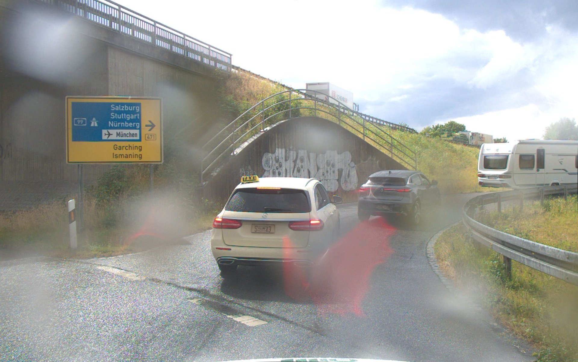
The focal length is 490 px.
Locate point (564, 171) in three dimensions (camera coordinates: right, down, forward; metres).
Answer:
(13.63, -0.30, 24.44)

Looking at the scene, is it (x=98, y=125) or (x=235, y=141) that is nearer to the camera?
(x=98, y=125)

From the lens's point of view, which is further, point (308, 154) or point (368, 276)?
point (308, 154)

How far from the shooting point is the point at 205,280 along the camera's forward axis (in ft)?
22.4

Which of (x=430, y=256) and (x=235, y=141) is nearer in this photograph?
(x=430, y=256)

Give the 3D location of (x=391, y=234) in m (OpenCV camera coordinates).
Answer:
(2.76, 1.53, 13.73)

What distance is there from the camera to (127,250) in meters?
10.1

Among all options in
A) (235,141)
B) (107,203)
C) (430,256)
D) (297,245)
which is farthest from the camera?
(235,141)

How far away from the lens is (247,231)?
258 inches

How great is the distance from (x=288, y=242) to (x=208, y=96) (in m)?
18.2

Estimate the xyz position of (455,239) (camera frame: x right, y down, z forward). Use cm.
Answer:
(343, 124, 1030)

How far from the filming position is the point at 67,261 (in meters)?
9.61

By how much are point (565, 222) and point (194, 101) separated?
16091 millimetres

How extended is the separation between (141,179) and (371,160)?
41.2 feet

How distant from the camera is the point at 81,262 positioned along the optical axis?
29.8ft

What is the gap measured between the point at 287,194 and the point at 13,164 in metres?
17.9

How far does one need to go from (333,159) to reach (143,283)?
17093 mm

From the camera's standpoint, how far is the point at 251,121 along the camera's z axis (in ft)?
64.6

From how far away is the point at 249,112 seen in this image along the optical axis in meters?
21.9

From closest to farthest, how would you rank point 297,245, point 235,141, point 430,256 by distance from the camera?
1. point 297,245
2. point 430,256
3. point 235,141

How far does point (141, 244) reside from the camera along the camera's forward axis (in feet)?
35.9

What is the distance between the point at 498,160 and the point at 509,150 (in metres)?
0.83

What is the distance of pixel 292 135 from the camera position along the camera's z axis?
21603 mm
